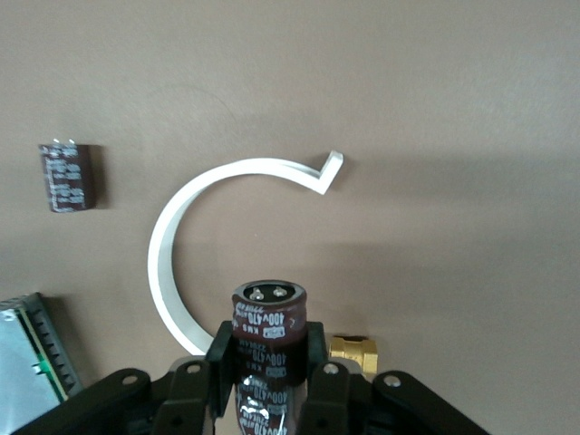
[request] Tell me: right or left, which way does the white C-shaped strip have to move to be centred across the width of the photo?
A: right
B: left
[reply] A
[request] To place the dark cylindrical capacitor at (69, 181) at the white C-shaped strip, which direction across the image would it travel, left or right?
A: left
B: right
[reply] B
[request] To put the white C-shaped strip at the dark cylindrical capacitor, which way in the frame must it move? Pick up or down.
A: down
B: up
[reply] B
